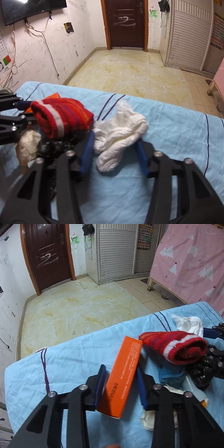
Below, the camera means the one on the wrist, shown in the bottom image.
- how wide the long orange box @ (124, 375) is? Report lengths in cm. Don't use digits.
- two centimetres
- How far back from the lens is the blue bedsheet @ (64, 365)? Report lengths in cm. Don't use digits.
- thirteen centimetres
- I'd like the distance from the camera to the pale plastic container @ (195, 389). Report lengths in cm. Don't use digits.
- ten centimetres
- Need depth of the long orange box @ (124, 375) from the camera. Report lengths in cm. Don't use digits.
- ten centimetres
